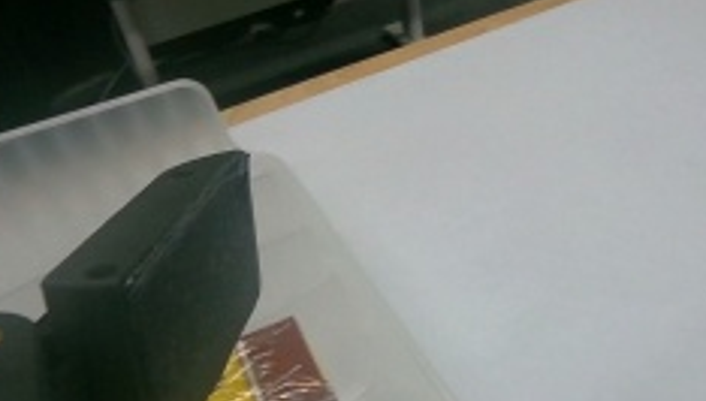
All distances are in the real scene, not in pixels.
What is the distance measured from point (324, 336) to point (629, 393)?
12.4 centimetres

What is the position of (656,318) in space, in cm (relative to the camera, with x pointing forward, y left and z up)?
(26.2, -12.9, -5.0)

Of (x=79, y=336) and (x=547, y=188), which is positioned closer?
(x=79, y=336)

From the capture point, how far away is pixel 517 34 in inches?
19.62

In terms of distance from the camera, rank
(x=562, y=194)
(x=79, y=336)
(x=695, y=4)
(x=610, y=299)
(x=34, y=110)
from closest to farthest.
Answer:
1. (x=79, y=336)
2. (x=610, y=299)
3. (x=562, y=194)
4. (x=695, y=4)
5. (x=34, y=110)

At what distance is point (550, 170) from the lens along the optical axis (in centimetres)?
35.5

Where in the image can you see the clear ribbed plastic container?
(22,188)

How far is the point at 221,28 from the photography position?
224.1 centimetres

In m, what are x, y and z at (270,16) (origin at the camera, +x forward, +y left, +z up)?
(2.292, 0.270, 0.623)

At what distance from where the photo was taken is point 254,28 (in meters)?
2.30

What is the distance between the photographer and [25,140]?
0.29 meters

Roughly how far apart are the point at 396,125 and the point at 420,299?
0.15 meters

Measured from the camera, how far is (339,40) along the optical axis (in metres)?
2.21

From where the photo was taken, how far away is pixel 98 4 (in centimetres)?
201.0

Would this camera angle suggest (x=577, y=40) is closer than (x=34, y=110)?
Yes

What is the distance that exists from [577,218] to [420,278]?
87 mm

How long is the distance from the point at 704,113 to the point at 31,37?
6.501 ft

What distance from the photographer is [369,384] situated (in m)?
0.26
